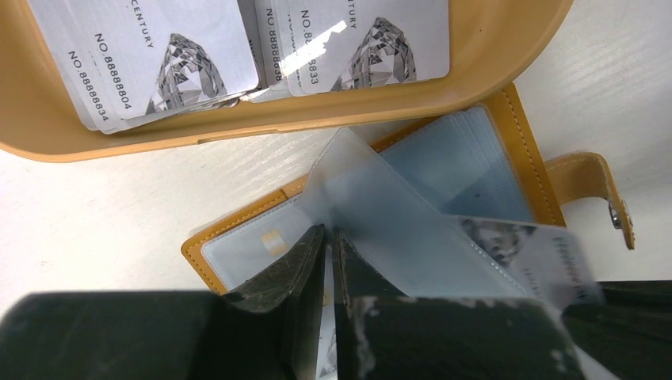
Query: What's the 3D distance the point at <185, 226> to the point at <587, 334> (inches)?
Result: Straight line: 6.4 in.
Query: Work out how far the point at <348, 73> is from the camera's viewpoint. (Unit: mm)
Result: Depth: 127 mm.
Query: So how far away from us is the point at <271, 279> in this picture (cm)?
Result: 8.7 cm or so.
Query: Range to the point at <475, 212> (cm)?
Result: Depth: 14.1 cm.
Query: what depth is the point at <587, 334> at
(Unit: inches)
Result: Estimated at 3.9 in.
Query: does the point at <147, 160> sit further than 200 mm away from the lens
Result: no
